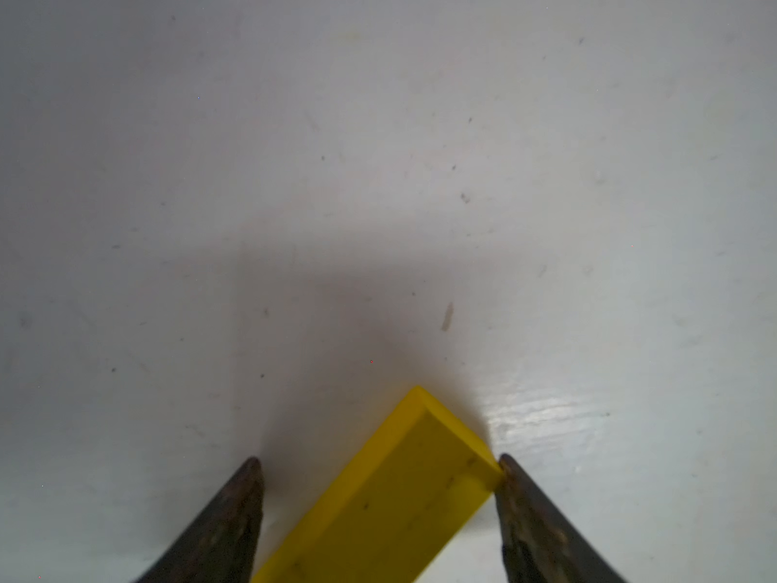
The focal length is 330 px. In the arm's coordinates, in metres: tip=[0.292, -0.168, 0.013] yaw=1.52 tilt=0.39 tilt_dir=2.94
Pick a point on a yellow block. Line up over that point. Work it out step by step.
Yellow block: pixel (405, 494)
Going straight down, the gripper lands at: (375, 470)
Gap right in the picture ≈ 0.007 m
Gap up in the picture ≈ 0.002 m
Picture right, in the arm's axes = (cos(yaw), sin(yaw)) = (cos(1.52), sin(1.52)) = (0.051, 0.999)
Picture up, in the arm's axes = (-sin(yaw), cos(yaw)) = (-0.999, 0.051)
Move = gap right × picture right + gap up × picture up = 0.007 × (0.051, 0.999) + 0.002 × (-0.999, 0.051) = (-0.002, 0.007) m
Goal = tip + move = (0.292, -0.168) + (-0.002, 0.007) = (0.290, -0.161) m
Length of the move = √((-0.002)² + 0.007²) = 0.007 m
Lined up already (within 0.02 m)? 0.007 < 0.02, so yes
